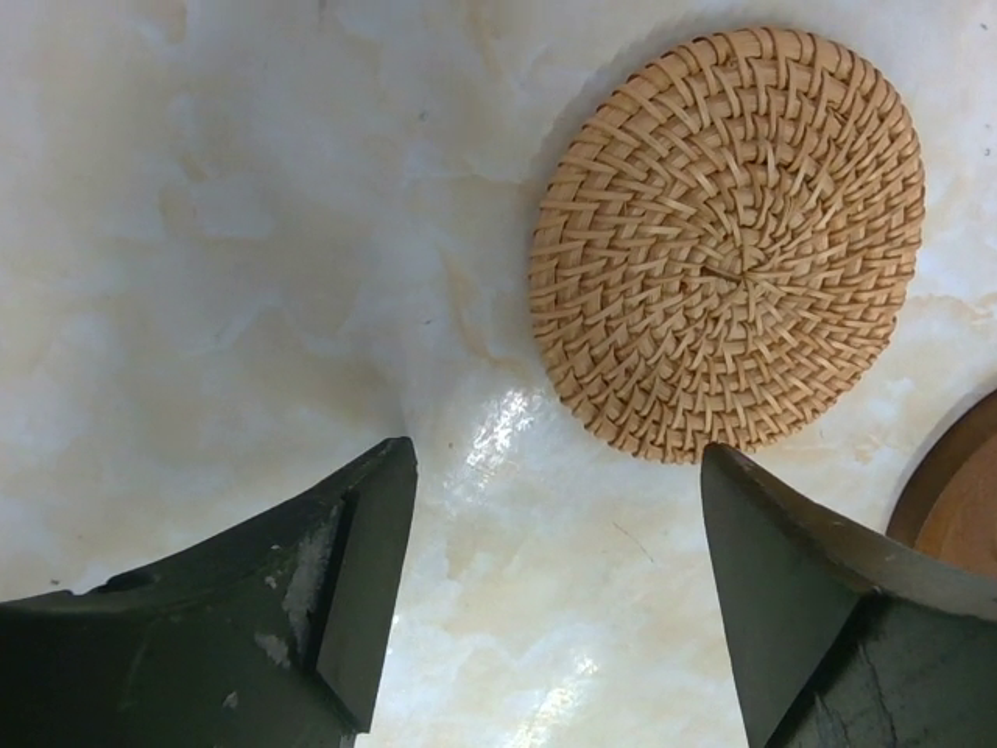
Can you tell me the distance from the gripper's fingers to the woven tan coaster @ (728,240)?
=> approx 62 mm
